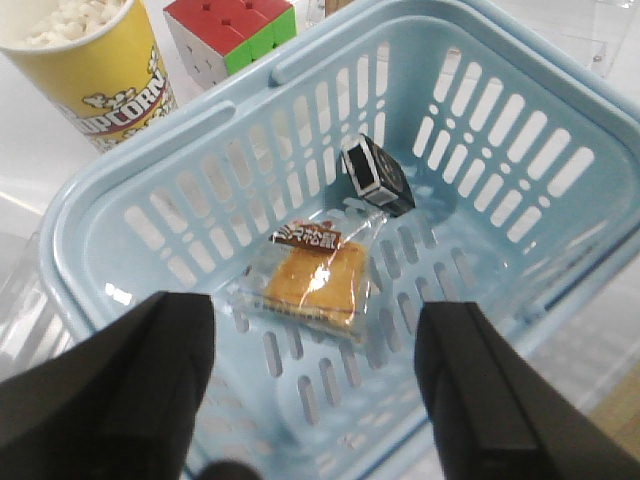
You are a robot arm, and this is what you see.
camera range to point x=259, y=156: 35.0 cm.
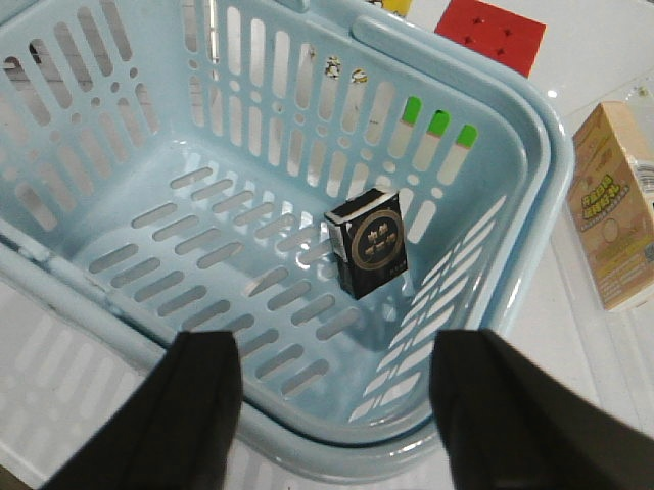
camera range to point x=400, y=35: 28.6 cm.
